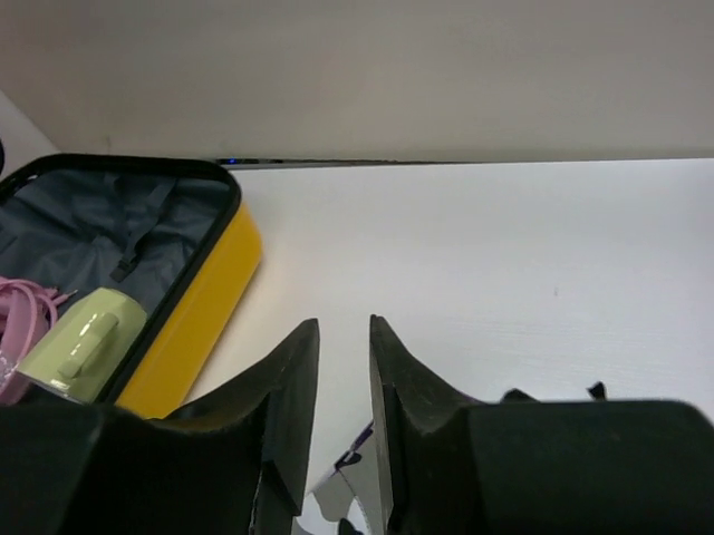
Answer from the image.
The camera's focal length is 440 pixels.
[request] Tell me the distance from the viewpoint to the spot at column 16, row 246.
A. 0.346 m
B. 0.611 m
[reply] B
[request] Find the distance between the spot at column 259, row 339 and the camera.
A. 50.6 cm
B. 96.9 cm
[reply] A
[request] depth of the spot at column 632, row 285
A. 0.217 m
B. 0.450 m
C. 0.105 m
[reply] B
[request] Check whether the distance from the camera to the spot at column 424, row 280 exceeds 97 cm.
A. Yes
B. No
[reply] B
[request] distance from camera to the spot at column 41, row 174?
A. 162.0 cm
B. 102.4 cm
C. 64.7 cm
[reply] C
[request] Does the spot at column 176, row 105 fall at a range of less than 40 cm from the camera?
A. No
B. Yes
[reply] A
